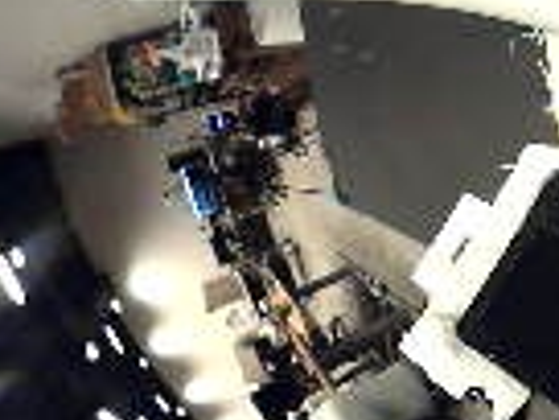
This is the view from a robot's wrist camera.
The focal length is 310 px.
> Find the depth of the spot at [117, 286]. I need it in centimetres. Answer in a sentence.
By my estimate, the spot at [117, 286] is 579 cm from the camera.
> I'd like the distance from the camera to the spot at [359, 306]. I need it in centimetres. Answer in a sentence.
The z-distance from the camera to the spot at [359, 306] is 291 cm.
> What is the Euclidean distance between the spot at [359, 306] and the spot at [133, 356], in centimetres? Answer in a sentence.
The estimated distance from the spot at [133, 356] to the spot at [359, 306] is 499 cm.
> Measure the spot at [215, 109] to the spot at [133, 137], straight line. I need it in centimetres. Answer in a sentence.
The spot at [215, 109] and the spot at [133, 137] sit about 161 cm from each other.
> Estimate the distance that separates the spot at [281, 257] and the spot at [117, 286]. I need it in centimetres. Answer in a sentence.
The Euclidean distance from the spot at [281, 257] to the spot at [117, 286] measures 338 cm.
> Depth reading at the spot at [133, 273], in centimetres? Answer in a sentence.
From the lens, the spot at [133, 273] is about 580 cm away.
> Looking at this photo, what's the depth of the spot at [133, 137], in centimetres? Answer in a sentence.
The camera is separated from the spot at [133, 137] by 547 cm.
